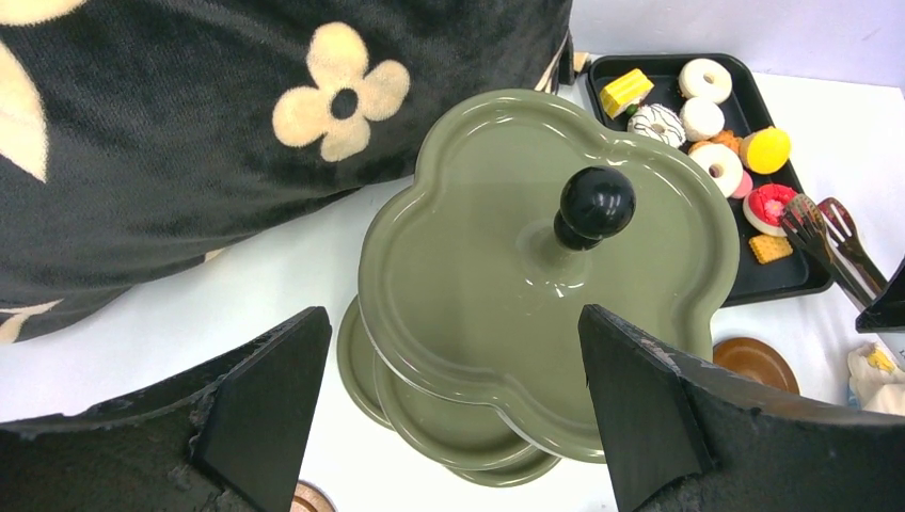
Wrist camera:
Operator: If the camera stays put, does the knob need to go right or left to end up horizontally centred?
Robot: left
Operator: Look at the knob: is the red donut to its left or its right in the photo?
Robot: right
Operator: As the image shows it, is the brown saucer at (x=746, y=356) left or right of the knob?
Robot: right
